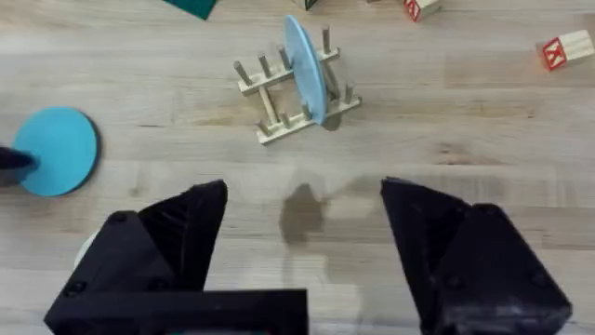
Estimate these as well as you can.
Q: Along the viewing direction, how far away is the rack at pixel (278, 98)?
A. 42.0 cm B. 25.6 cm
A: A
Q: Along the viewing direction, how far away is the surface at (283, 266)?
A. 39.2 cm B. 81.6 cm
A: A
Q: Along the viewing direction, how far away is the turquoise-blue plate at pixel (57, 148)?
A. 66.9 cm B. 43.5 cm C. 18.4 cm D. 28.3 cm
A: B
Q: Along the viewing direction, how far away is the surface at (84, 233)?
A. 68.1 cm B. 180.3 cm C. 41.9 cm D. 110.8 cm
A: C
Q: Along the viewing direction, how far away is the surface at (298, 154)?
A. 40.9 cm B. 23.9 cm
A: A
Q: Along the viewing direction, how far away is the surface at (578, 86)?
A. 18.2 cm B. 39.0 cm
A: B
